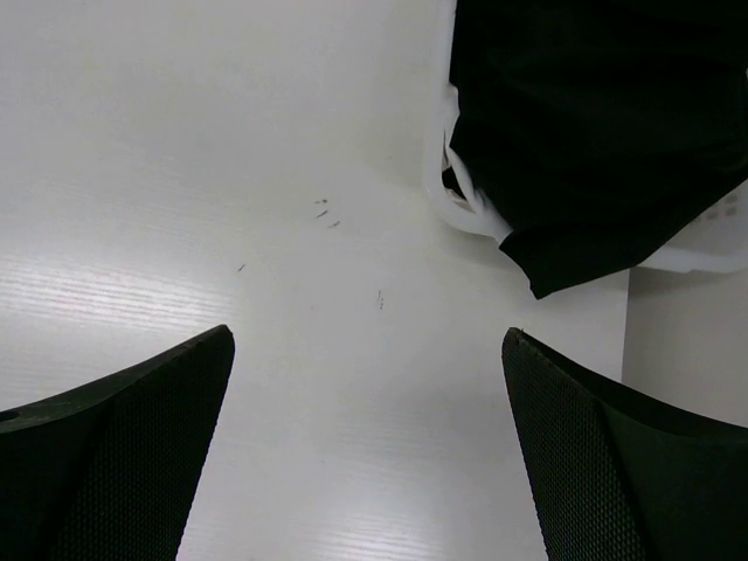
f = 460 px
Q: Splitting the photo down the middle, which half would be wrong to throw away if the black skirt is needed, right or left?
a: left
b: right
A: b
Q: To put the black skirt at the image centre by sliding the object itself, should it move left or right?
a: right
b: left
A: b
